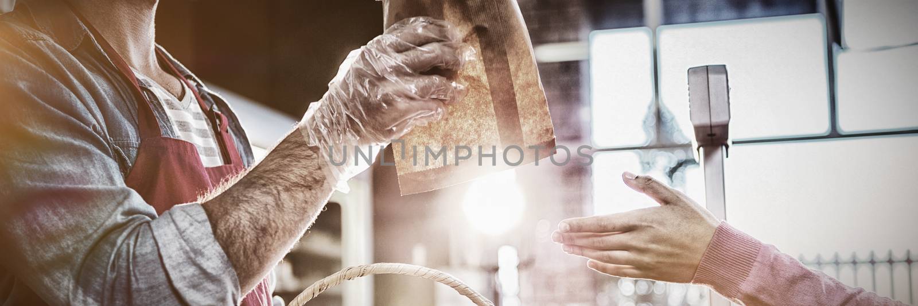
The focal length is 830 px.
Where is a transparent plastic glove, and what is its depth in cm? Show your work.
Location: (384, 95)
Edge pixels: (323, 154), (454, 30)
Size in the image = √((454 − 323)² + (154 − 30)²) = 180 px
True size ≈ 19.0 cm
Depth = focal length × true size ÷ size in the image = 830 × 19.0 ÷ 180 = 87.6 cm
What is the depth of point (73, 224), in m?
0.812
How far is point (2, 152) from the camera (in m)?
0.815
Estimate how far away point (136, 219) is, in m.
0.828
